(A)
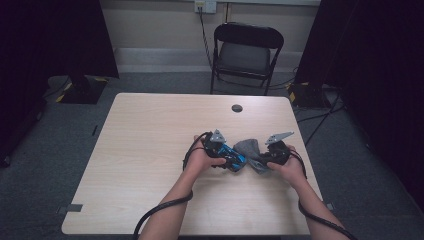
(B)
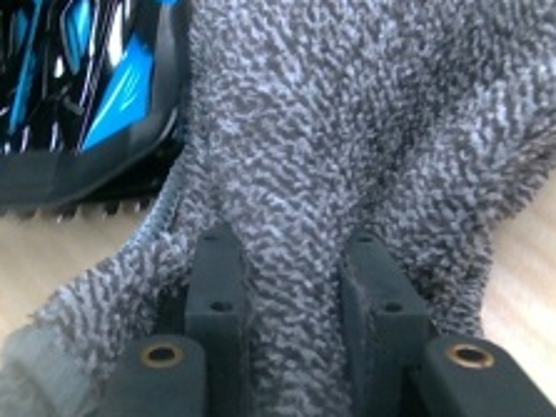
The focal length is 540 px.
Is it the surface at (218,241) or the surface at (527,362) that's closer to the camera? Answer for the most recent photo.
The surface at (218,241).
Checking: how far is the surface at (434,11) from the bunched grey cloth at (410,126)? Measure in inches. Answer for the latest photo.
Approx. 0.7 inches.
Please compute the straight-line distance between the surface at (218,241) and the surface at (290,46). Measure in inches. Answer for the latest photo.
Approx. 1.3 inches.
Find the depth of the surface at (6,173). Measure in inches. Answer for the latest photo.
Approx. 4.1 inches.
